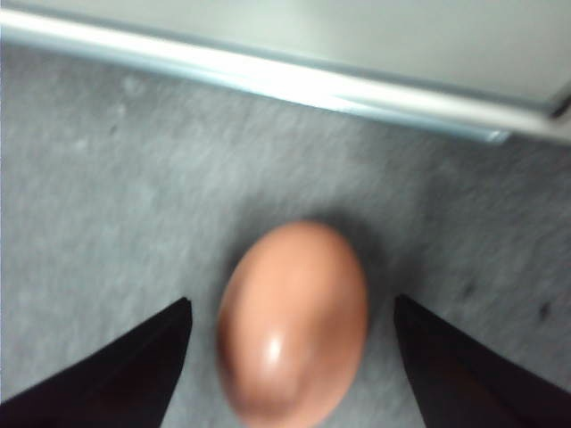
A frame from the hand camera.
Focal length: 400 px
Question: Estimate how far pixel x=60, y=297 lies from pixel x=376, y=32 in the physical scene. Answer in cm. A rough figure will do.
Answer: 14 centimetres

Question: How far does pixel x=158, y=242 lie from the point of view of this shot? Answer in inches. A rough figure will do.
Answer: 6 inches

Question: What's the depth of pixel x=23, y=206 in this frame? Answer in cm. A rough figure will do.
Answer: 16 centimetres

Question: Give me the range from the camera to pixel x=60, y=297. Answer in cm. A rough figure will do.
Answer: 15 centimetres

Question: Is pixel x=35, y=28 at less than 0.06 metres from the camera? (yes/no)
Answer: no

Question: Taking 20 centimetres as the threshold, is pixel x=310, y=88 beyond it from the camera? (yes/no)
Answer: no

